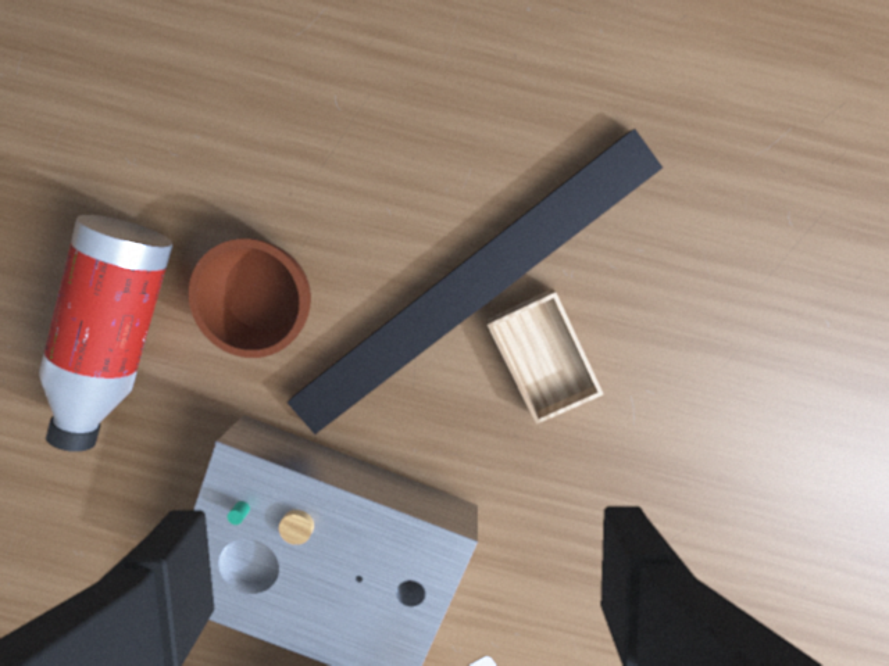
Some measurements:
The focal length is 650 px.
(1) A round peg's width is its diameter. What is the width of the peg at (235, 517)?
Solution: 10 mm.
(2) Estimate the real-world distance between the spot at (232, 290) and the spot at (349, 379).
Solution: 97 mm.
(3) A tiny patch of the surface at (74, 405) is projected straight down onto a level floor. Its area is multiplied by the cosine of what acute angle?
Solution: 31°.
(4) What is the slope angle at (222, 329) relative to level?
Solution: 80°.
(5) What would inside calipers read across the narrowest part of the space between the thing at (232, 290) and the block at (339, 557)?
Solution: 52 mm.
